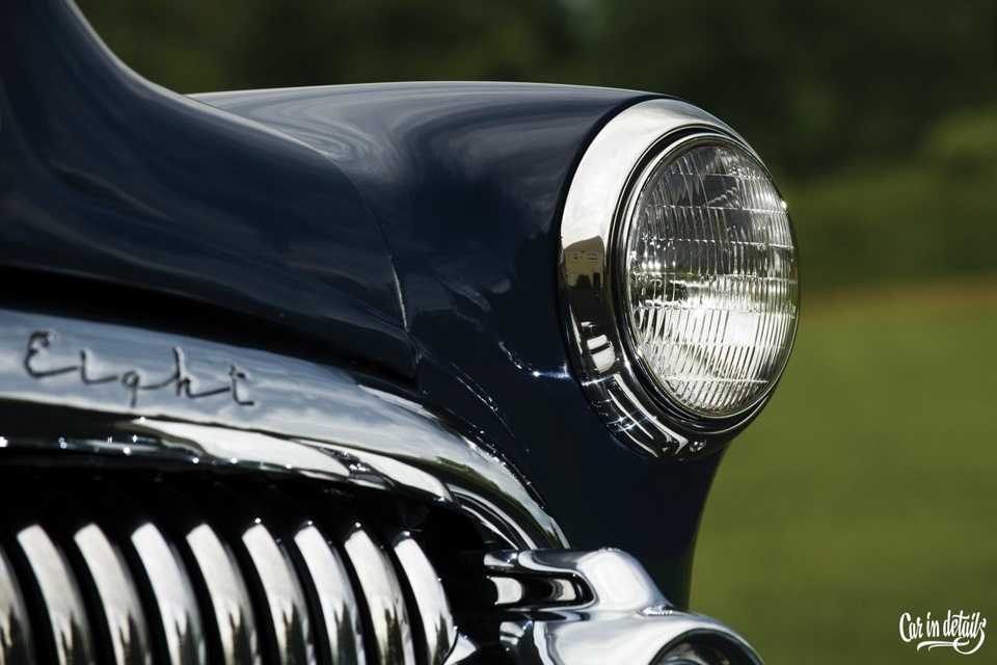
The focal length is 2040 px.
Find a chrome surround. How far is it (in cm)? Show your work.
Location: (603, 298)
Edge pixels: (619, 114), (641, 451)
Span in the image = sqrt((641 - 619)**2 + (451 - 114)**2) = 338 px
Actual span ~ 21.0 cm
Depth = focal length * actual span / span in the image = 2040 * 21.0 / 338 = 126.7 cm
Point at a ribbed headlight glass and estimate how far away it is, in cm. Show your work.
Location: (710, 276)
Edge pixels: (702, 137), (719, 416)
Span in the image = sqrt((719 - 702)**2 + (416 - 137)**2) = 280 px
Actual span ~ 17.6 cm
Depth = focal length * actual span / span in the image = 2040 * 17.6 / 280 = 128.2 cm
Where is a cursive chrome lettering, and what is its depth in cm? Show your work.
Location: (134, 374)
Edge pixels: (24, 355), (254, 401)
Span in the image = sqrt((254 - 24)**2 + (401 - 355)**2) = 235 px
Actual span ~ 12.2 cm
Depth = focal length * actual span / span in the image = 2040 * 12.2 / 235 = 105.9 cm
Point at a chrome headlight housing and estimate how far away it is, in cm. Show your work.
Location: (676, 277)
Edge pixels: (664, 100), (689, 455)
Span in the image = sqrt((689 - 664)**2 + (455 - 100)**2) = 356 px
Actual span ~ 22.3 cm
Depth = focal length * actual span / span in the image = 2040 * 22.3 / 356 = 127.8 cm
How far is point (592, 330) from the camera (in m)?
1.26
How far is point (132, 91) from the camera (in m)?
1.14
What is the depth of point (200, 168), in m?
1.14
